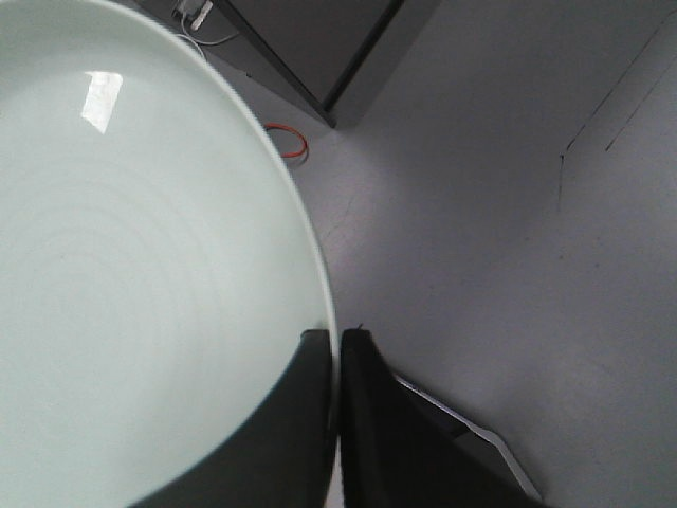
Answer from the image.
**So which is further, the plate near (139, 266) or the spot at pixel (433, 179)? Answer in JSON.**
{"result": "spot at pixel (433, 179)"}

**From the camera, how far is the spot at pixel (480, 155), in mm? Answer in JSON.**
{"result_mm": 1126}

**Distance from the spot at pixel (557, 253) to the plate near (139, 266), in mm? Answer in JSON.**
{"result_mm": 989}

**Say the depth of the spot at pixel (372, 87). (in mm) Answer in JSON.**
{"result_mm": 1256}

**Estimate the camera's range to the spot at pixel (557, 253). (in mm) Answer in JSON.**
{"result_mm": 1021}

